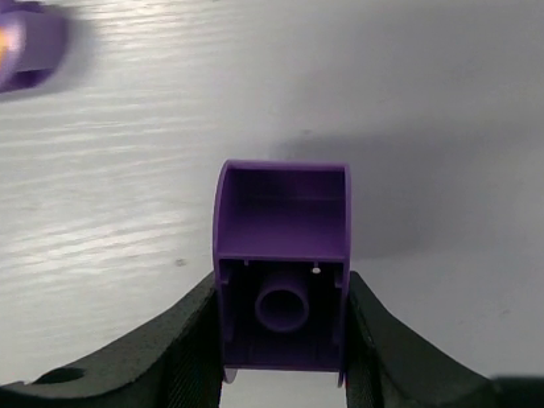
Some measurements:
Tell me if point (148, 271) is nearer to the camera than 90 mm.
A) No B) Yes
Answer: A) No
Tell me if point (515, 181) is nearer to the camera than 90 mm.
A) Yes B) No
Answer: B) No
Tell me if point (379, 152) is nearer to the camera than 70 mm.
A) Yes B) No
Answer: B) No
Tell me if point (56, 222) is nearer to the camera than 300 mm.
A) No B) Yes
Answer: B) Yes
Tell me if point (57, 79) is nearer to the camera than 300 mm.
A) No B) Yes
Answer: B) Yes
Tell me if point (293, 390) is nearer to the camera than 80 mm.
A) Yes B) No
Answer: B) No
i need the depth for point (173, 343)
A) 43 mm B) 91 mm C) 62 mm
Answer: B) 91 mm
